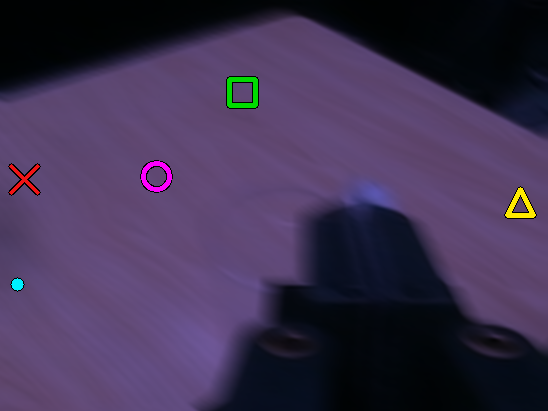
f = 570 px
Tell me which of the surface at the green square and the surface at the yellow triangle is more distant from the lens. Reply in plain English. That's the surface at the green square.
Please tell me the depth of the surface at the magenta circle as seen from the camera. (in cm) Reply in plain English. It's 43.8 centimeters away.
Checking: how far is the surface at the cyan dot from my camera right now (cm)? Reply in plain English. 35.1 centimeters or so.
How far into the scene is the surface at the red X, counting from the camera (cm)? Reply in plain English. It's about 42.7 centimeters away.
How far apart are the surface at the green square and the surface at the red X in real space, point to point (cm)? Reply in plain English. Approximately 21.1 centimeters.
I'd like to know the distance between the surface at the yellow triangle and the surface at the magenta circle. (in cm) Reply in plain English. 28.4 centimeters or so.
